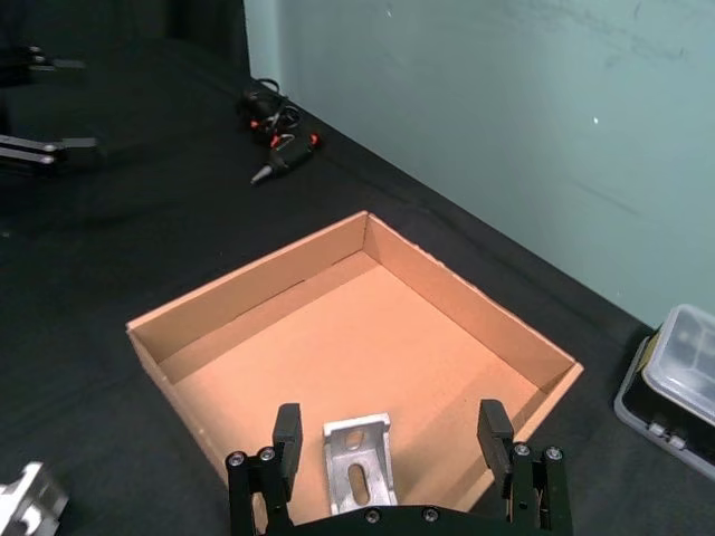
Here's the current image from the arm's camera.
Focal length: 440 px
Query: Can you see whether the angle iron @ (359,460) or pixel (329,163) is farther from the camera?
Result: Pixel (329,163)
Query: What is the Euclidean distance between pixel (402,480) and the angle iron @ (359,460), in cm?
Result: 3.0 cm
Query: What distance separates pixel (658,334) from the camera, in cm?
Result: 30.3 cm
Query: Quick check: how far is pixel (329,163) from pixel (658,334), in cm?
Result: 34.9 cm
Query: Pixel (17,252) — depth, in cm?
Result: 34.2 cm
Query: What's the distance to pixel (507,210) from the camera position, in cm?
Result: 74.3 cm
